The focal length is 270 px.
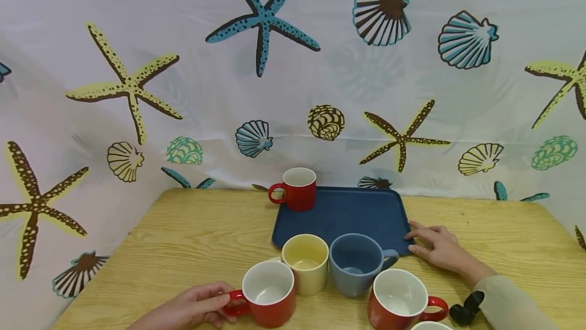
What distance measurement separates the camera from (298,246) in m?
0.458

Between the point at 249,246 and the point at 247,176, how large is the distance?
20.4 cm

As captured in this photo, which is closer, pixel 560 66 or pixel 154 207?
pixel 560 66

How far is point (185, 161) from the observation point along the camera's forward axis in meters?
0.650

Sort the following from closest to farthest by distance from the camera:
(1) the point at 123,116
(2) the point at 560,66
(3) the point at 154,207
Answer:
(2) the point at 560,66, (1) the point at 123,116, (3) the point at 154,207

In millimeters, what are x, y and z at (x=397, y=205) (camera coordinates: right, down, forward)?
(261, 111, 647)

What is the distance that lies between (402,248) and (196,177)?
0.555 metres

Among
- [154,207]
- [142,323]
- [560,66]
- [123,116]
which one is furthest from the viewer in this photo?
[154,207]

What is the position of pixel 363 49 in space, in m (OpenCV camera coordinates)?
(0.126, -0.228, 0.471)

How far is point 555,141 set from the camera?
532 millimetres

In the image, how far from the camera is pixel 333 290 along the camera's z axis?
0.481 metres

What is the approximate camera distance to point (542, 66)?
443 millimetres

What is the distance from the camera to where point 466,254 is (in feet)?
1.486

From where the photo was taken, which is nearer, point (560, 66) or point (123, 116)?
point (560, 66)

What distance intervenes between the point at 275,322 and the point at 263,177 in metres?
0.371

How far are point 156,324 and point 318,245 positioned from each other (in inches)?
10.15

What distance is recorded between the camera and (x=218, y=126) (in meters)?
0.619

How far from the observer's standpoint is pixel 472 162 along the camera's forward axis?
0.598 metres

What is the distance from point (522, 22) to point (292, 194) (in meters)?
0.552

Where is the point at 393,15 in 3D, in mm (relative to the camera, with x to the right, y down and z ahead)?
(166, -272, 431)

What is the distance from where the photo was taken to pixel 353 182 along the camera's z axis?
0.700m

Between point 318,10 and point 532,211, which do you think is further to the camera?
point 532,211

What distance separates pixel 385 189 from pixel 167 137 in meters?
0.551
